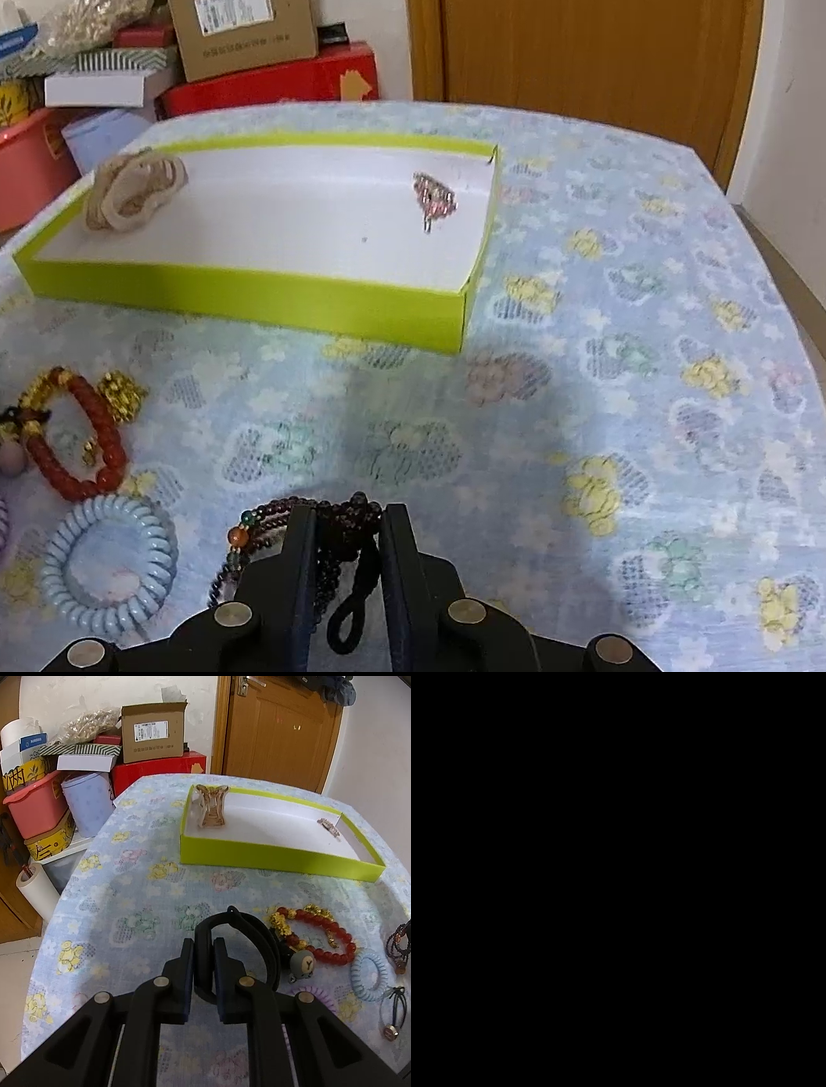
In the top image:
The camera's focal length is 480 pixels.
front-most of point (298, 247), point (618, 97):
point (298, 247)
nearest pick (point (690, 350), point (229, 419)):
point (229, 419)
point (35, 496) depth estimate:
14.8 centimetres
sensor-to-point (394, 419) distance:
18.0 centimetres
d(point (618, 97), point (229, 419)):
124.2 centimetres
point (197, 368) z distance from camera:
19.9 centimetres
3D distance between point (298, 247) and point (197, 368):
9.6 centimetres
